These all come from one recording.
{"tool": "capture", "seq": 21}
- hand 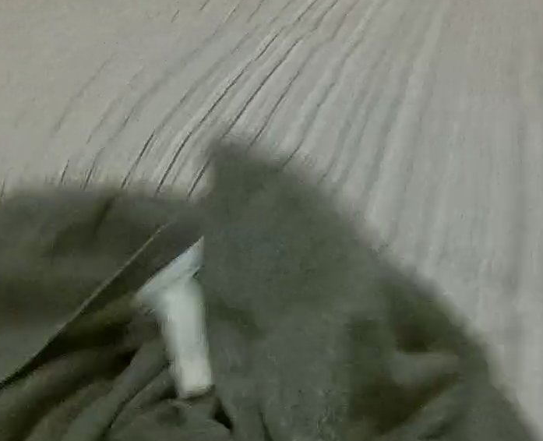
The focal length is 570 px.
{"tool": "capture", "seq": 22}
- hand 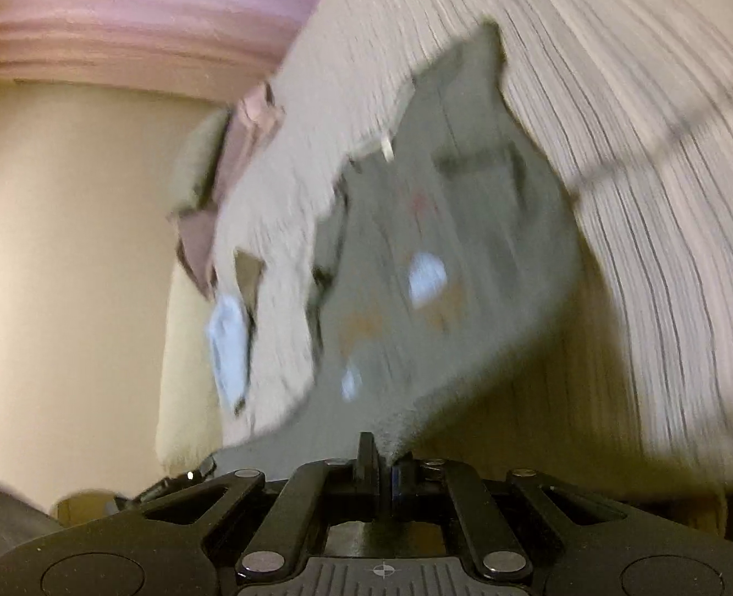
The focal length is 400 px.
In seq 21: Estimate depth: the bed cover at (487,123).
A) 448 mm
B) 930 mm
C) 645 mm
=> A
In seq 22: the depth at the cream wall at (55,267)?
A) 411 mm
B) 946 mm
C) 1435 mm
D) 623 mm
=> C
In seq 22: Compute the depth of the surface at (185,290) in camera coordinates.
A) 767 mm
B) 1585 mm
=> B
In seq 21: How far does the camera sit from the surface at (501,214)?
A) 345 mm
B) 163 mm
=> A
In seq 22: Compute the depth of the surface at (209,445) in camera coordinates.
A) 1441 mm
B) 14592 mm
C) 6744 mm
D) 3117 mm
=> A
